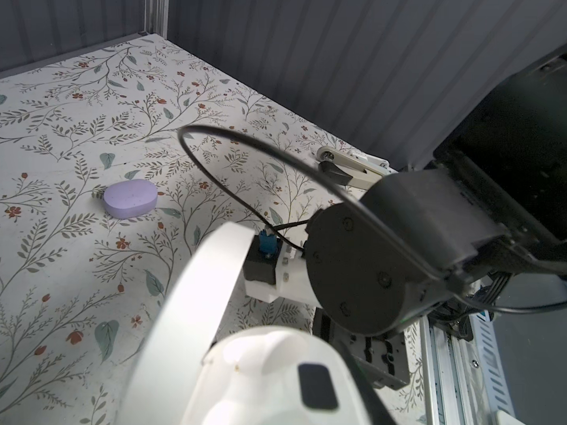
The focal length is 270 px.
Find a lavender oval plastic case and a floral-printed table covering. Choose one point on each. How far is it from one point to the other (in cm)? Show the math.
Lavender oval plastic case: pixel (130, 197), depth ≈ 32.1 cm
Floral-printed table covering: pixel (33, 283), depth ≈ 25.7 cm
Difference across the image ≈ 9.9 cm
Depth difference = 32.1 − 25.7 = 6.4 cm
Straight-line distance = √(difference across the image² + depth difference²) = √(9.9² + 6.4²) = 11.8 cm
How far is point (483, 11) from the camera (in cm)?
47.9
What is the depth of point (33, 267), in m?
0.264
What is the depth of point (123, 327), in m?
0.261
